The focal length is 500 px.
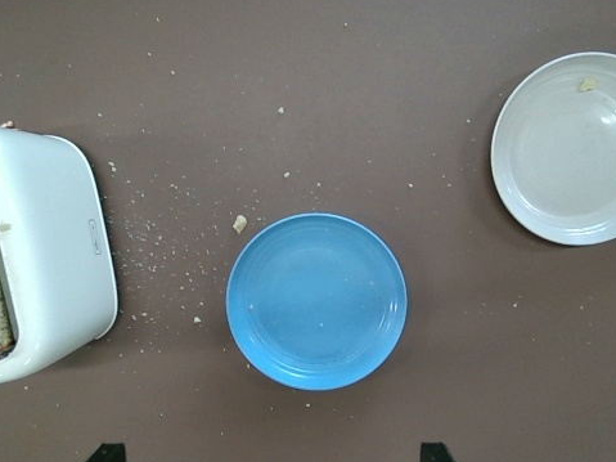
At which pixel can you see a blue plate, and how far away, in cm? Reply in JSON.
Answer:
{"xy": [317, 300], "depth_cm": 56.3}

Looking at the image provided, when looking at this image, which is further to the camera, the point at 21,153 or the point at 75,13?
the point at 75,13

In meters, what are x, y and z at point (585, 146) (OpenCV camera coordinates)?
(0.299, -0.091, 0.541)

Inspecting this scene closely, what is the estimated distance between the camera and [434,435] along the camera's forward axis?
578 mm

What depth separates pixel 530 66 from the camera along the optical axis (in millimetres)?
545

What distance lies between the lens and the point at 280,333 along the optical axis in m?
0.57

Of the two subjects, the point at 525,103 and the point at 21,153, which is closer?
the point at 21,153

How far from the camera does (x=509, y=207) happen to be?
21.09 inches

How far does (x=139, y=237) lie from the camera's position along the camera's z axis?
1.858ft

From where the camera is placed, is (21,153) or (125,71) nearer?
(21,153)

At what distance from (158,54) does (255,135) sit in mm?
135

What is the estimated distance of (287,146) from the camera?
0.56 meters

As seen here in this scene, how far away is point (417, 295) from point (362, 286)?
66 millimetres

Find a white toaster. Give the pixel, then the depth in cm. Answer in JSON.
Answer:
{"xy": [45, 247], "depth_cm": 42.9}

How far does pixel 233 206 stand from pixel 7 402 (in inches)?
14.37

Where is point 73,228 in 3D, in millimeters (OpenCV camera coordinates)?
(-227, -2, 483)

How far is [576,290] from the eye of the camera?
22.10 inches

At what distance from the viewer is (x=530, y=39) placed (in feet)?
1.78

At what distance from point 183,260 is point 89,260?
0.10 m

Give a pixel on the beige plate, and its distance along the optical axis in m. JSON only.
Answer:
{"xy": [585, 147], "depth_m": 0.541}
